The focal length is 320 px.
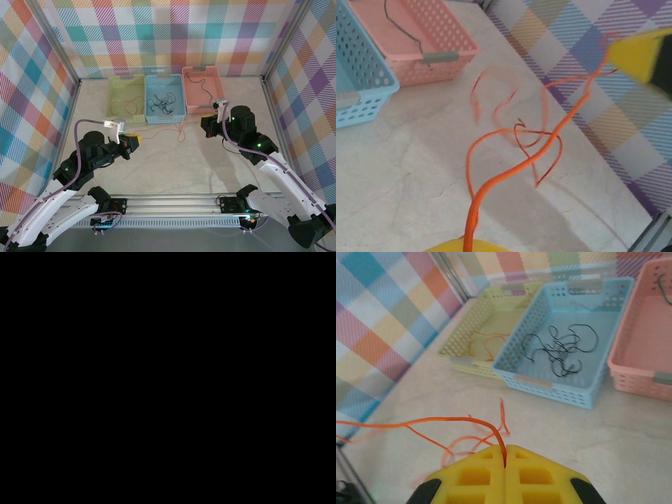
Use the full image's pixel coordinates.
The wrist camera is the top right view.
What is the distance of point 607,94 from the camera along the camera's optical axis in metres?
0.819

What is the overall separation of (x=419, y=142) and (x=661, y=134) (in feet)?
1.820

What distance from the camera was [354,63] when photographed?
45.8cm

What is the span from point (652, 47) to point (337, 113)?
340 millimetres

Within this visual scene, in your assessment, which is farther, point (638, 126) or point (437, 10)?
point (638, 126)

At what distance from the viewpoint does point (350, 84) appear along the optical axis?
1.527ft

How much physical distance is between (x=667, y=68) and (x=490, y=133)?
14.58 inches

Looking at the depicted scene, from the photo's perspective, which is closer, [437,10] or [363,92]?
[363,92]

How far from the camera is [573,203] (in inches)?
23.81

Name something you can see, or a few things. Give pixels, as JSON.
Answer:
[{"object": "single black cable", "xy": [388, 16]}, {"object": "orange cable", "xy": [474, 216]}]

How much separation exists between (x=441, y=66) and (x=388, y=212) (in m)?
0.273

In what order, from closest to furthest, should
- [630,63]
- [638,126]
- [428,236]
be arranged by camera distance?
[630,63]
[428,236]
[638,126]

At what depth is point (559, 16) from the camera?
858 millimetres

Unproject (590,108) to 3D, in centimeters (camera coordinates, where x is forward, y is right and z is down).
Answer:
(84.9, 21.8, -4.5)

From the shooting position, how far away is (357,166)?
0.395m

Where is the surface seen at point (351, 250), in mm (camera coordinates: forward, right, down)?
(329, -168, 137)

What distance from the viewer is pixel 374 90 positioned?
379 mm

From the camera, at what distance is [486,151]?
55.3cm
